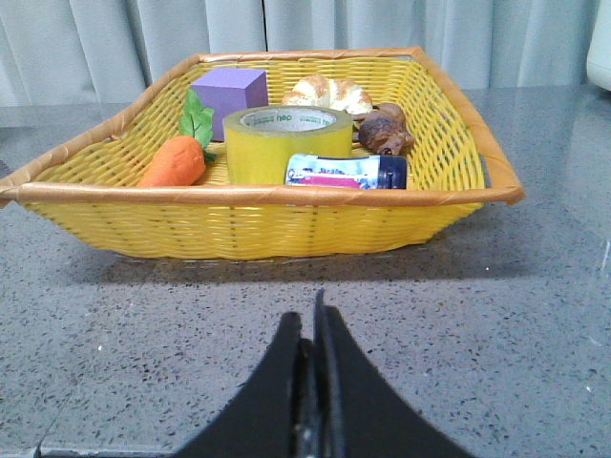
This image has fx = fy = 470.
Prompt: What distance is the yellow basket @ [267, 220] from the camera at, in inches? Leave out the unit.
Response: 10.3

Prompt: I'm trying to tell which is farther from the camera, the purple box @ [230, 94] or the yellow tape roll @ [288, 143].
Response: purple box

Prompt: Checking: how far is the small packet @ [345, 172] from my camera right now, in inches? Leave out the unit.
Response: 11.8

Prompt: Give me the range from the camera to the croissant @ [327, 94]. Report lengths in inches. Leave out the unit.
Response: 19.2

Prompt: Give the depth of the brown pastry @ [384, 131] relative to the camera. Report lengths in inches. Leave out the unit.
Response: 17.1

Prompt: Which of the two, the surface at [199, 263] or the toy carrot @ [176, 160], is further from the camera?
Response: toy carrot @ [176, 160]

